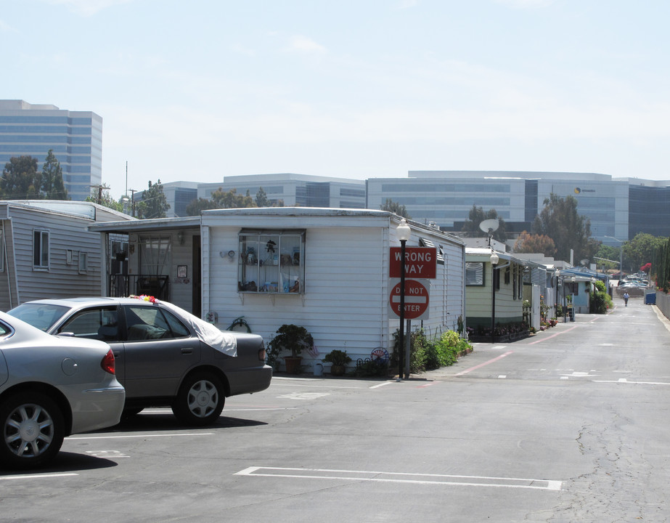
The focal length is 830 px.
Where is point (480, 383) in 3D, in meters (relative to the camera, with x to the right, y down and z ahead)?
(3.03, 2.54, 17.25)

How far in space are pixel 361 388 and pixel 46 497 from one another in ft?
32.3

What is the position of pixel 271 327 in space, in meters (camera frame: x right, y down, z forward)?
(-1.49, 1.53, 19.42)

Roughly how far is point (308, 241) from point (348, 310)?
1860 millimetres

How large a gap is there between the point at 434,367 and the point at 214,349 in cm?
1128

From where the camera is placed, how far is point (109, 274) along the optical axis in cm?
2255

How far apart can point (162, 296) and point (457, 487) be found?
17414mm

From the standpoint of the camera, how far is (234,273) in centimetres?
1969

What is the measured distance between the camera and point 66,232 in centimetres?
2327

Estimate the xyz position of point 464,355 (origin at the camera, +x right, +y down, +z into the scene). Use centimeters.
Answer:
(396, 287, 2538)

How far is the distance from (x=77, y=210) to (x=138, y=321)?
1682cm

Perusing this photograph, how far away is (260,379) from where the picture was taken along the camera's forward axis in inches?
433

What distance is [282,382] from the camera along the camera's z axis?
17.0m

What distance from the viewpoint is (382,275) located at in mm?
18812

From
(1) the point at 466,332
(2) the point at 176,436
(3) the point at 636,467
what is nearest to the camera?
(3) the point at 636,467

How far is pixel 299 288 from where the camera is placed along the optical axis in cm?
1909

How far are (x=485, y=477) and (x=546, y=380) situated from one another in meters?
11.1

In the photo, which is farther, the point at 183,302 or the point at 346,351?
the point at 183,302

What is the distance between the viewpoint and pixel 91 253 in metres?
24.6

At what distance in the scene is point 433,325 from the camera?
77.7ft

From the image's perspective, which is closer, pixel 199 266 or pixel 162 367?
pixel 162 367

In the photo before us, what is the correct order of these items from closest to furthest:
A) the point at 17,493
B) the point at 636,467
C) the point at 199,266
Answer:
the point at 17,493, the point at 636,467, the point at 199,266
